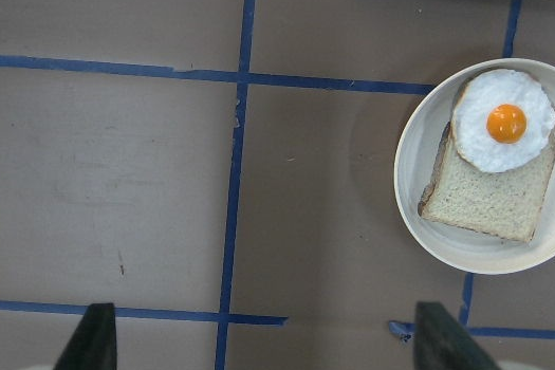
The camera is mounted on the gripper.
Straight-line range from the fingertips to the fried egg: 14.1 in.
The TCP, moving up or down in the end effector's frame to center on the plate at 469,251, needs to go 3.2 in down.
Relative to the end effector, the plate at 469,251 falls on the right.
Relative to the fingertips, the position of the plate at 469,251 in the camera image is higher.
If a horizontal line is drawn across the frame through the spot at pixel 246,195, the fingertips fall below it.
